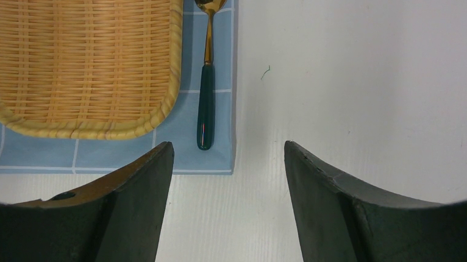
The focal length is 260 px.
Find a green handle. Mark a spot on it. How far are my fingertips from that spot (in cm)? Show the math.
Where the fingertips would meet: pixel (227, 146), depth ~ 15.0 cm
Green handle: pixel (207, 106), depth ~ 26.2 cm
Forward = object depth - fingertip depth = 26.2 - 15.0 = 11.2 cm
Right of the fingertips ~ -2.1 cm
Down from the fingertips ~ -2.7 cm
Total distance = sqrt(forward**2 + right**2 + down**2) = sqrt(11.2**2 + (-2.1)**2 + (-2.7)**2) = 11.7 cm
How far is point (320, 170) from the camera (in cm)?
9.8
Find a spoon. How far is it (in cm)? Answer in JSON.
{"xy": [209, 5], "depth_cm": 26.1}
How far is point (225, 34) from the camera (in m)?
0.267
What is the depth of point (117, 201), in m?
0.076
